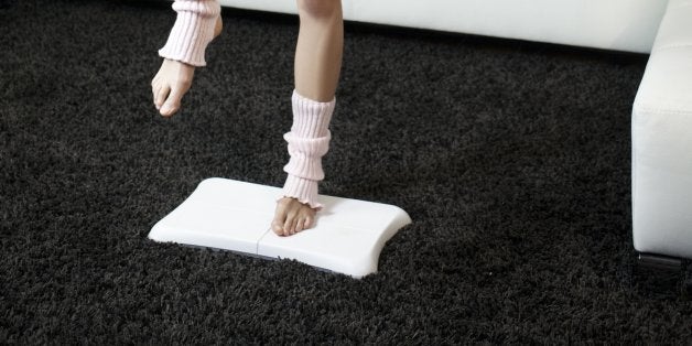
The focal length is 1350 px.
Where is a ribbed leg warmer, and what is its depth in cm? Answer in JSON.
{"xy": [307, 148], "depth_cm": 265.3}
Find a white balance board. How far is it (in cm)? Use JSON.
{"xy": [255, 235], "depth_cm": 262.7}
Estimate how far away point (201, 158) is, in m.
3.012
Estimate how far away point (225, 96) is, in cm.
334.7
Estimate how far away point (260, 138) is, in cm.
311.5
